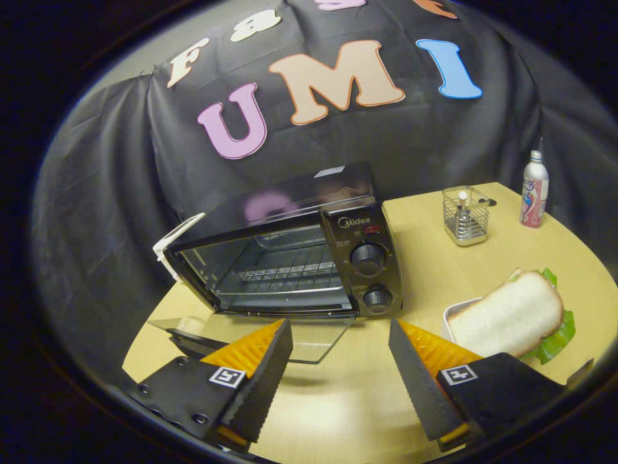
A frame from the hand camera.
The sandwich at (516, 316) appears at a camera distance of 112 mm.
From where the picture was taken, point (472, 158) is about 542 mm away.
Measured from the camera, the pale wooden table at (346, 399) is 189 mm away.
The z-distance from the camera to the black toaster oven at (288, 252) is 492 mm.
In this image, point (324, 87) is behind the small white tray at (452, 311) by roughly 342 mm.
The image puts point (306, 312) at a depth of 315 mm.
The estimated distance from the black toaster oven at (288, 252) to the sandwich at (516, 316) is 454 mm.
